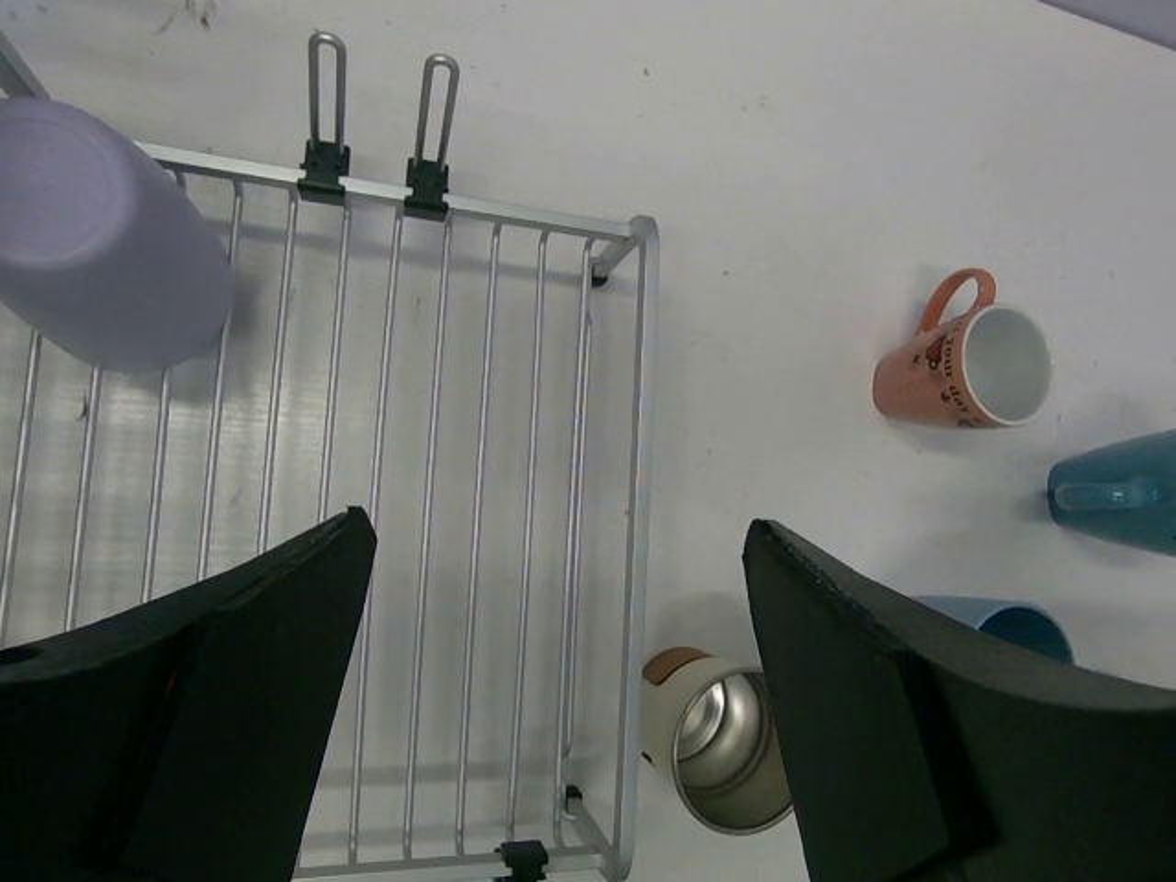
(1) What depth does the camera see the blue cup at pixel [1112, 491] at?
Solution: 42.7 cm
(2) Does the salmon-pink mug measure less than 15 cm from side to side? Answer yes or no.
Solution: Yes
